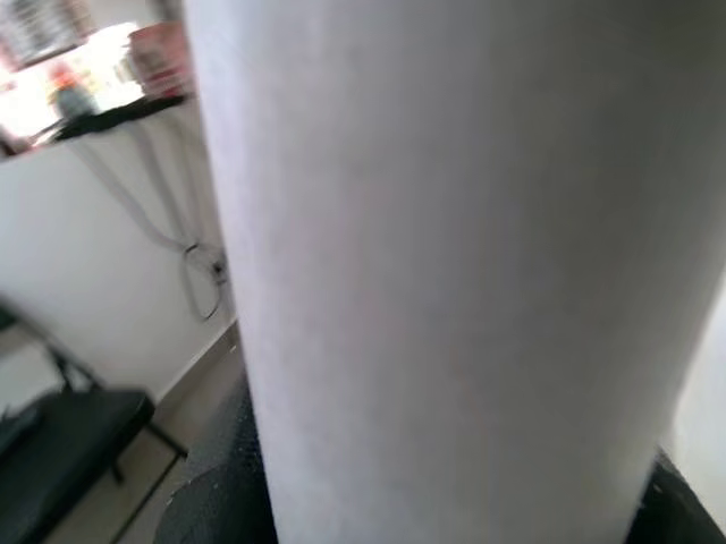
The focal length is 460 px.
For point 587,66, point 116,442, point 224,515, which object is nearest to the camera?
point 587,66

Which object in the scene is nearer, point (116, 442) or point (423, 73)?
point (423, 73)

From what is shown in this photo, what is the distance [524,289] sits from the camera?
0.044 meters

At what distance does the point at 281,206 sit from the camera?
46mm

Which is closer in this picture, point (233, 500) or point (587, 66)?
point (587, 66)

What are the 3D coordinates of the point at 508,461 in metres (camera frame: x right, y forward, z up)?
(0.016, 0.053, -0.022)

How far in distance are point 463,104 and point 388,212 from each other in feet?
0.037

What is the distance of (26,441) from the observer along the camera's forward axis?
0.811m

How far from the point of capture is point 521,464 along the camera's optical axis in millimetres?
53

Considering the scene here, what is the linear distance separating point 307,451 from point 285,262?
2.5cm

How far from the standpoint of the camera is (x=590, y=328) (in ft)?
0.151

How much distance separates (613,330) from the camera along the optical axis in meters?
0.047

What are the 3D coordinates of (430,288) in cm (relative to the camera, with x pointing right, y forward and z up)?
(0.6, 4.4, -0.2)

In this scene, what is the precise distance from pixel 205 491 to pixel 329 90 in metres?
0.053

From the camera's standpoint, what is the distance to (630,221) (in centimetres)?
4.2

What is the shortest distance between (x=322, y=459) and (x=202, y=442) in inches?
0.87

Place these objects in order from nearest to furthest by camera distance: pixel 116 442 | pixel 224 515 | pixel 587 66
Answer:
pixel 587 66, pixel 224 515, pixel 116 442

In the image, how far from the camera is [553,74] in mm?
37

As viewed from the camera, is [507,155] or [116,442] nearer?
[507,155]

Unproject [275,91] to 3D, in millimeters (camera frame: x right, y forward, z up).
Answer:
(-9, 42, 17)

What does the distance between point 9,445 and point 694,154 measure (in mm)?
1062

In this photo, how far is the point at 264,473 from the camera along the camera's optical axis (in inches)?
2.48
